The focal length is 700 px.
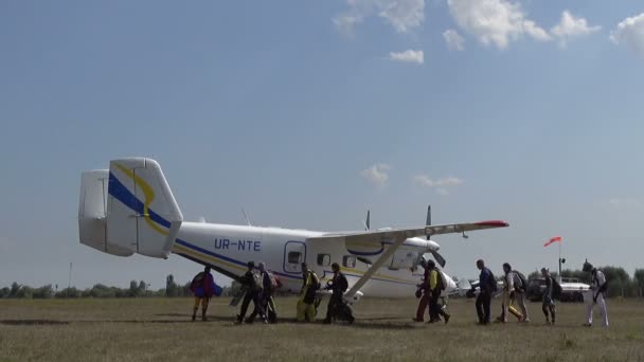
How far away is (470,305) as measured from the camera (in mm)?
37969

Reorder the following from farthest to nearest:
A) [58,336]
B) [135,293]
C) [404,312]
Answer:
[135,293] → [404,312] → [58,336]

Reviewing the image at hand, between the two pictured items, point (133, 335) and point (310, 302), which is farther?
point (310, 302)

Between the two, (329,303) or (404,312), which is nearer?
(329,303)

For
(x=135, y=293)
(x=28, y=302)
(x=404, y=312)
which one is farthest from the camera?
(x=135, y=293)

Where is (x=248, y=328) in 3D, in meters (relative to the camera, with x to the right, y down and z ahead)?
(-1.74, 3.49, 16.56)

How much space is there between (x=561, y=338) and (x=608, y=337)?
1.57 meters

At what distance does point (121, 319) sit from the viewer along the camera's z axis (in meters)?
20.5

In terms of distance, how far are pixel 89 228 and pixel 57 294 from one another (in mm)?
42652

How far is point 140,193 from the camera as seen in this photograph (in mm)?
19031

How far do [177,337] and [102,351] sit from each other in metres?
2.61

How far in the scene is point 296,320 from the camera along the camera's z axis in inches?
824

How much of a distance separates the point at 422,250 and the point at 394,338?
30.9 feet

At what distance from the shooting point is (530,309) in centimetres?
3316

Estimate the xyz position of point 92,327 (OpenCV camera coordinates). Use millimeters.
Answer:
(-5293, 3386, 16203)

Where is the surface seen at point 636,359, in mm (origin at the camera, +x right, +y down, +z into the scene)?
(5093, 2894, 11383)

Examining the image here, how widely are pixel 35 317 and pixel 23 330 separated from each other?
6825mm

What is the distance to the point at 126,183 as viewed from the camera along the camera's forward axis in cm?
1892

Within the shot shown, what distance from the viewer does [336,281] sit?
19.7 metres

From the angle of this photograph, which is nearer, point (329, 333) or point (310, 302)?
point (329, 333)

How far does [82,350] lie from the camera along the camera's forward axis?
11.7m

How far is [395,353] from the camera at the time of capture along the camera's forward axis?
12031 mm

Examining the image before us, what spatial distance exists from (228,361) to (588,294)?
12636mm
